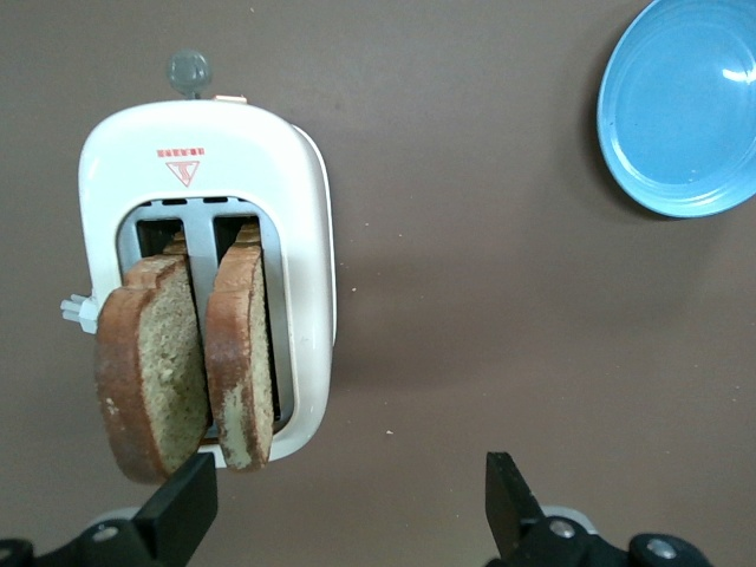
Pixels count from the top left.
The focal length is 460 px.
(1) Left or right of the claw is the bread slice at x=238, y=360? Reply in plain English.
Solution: Pretty sure it's left.
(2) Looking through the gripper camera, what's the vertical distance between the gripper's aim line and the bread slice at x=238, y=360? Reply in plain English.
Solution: 2.9 centimeters up.
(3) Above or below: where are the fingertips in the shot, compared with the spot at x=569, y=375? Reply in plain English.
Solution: In the shot, the fingertips are below the spot at x=569, y=375.
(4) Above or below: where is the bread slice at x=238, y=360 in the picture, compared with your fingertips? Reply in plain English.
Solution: The bread slice at x=238, y=360 appears above the fingertips in the picture.
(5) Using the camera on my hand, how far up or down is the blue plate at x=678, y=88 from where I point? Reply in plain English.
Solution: Approximately 22.1 centimeters up.
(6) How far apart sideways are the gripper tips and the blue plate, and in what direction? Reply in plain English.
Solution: Should be 27.7 centimeters right.
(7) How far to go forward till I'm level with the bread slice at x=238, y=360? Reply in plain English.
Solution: Roughly 3.2 centimeters ahead of the tips.
